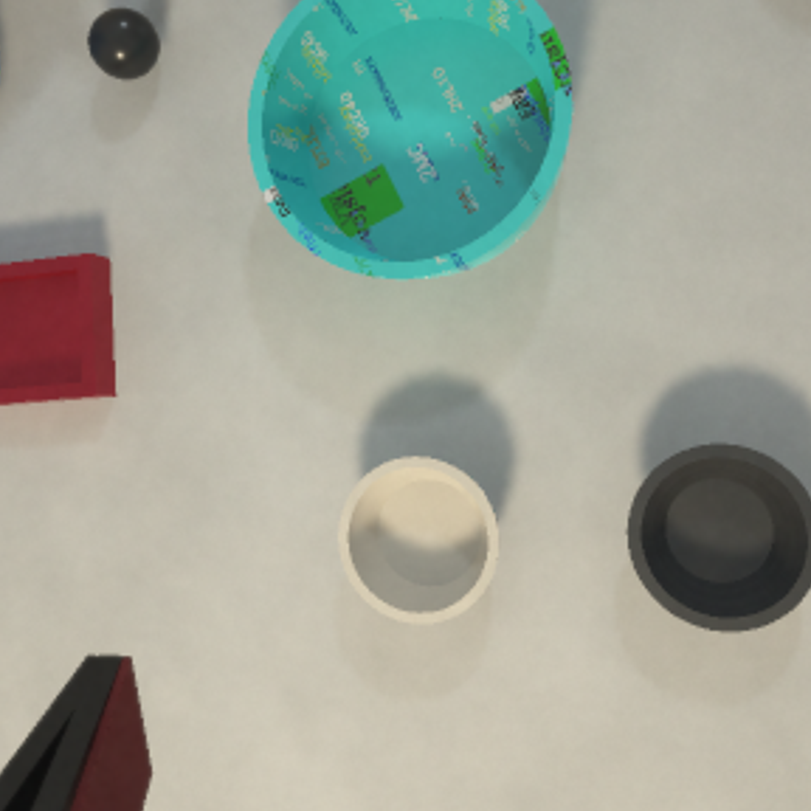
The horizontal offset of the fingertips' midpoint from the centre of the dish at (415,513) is 5.6 cm.
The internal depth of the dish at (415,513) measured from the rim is 1.6 cm.
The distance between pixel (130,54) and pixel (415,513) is 18.7 cm.
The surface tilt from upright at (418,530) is 90°.
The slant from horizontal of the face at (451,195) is 0°.
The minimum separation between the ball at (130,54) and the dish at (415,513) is 16.5 cm.
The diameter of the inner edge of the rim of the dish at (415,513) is 4.5 cm.
